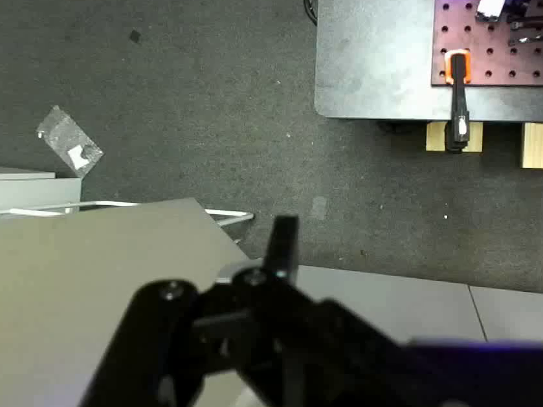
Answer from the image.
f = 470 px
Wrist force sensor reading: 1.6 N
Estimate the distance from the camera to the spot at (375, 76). Depth: 0.70 m.
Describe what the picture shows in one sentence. A view down onto a grey carpeted floor shows a clear plastic bag on the left, a metal tabletop with a clamp and a perforated plate at the top right, and a blurry black gripper in the foreground.
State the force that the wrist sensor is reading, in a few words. 1.6 N
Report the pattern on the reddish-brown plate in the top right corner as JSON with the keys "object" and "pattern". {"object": "reddish-brown plate", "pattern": "grid of holes"}
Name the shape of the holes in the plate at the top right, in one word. Round
